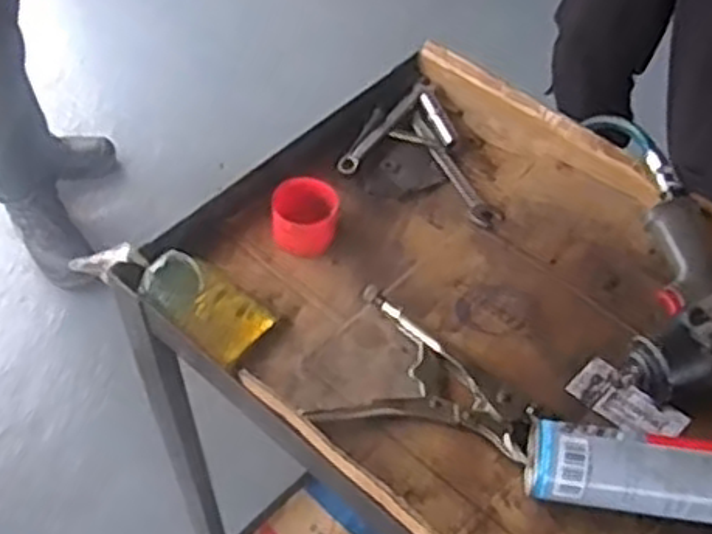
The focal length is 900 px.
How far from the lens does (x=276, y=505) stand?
151.3cm

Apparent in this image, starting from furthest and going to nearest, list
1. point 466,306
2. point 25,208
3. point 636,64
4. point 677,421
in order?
point 25,208, point 636,64, point 466,306, point 677,421

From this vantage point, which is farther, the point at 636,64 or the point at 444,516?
the point at 636,64

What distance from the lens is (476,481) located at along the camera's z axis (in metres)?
0.764

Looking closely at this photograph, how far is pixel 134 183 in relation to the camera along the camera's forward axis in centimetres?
214.8

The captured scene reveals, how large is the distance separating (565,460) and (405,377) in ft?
0.561

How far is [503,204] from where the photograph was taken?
3.179 feet

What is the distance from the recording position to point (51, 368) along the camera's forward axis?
5.940 feet

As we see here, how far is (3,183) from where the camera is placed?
73.94 inches

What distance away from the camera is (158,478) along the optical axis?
1631mm

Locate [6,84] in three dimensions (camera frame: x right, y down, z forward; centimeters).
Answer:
(-66.9, -34.7, 173.5)

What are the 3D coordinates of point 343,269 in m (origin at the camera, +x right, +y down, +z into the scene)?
(-0.013, 0.003, 0.919)

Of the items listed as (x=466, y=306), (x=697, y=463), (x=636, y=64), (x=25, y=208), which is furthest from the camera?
(x=25, y=208)

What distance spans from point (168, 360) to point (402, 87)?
42.0 centimetres

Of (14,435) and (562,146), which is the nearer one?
(562,146)

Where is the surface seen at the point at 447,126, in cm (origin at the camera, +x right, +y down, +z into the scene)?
(10.3, -15.8, 104.6)

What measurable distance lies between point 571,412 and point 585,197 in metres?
0.255

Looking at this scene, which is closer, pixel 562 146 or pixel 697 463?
pixel 697 463

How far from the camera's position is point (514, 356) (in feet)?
2.780

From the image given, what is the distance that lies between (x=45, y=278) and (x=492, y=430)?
1.421 meters

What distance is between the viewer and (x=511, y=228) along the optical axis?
94.5cm

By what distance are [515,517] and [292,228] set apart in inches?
14.10

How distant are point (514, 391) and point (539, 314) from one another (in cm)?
10.5
